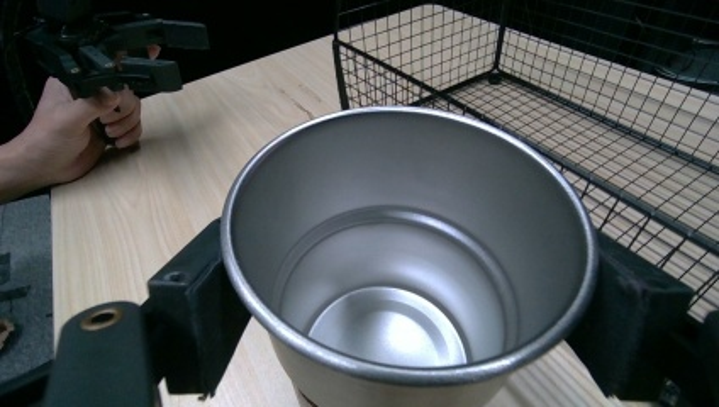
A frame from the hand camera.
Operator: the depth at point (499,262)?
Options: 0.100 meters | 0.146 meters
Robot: 0.100 meters
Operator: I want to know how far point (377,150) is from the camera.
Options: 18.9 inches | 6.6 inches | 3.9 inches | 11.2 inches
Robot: 3.9 inches
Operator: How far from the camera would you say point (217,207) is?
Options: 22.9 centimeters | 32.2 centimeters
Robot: 32.2 centimeters
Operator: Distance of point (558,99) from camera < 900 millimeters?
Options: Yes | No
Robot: Yes
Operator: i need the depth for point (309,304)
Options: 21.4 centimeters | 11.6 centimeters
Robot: 11.6 centimeters
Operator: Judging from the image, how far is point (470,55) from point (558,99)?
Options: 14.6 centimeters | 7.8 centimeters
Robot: 14.6 centimeters
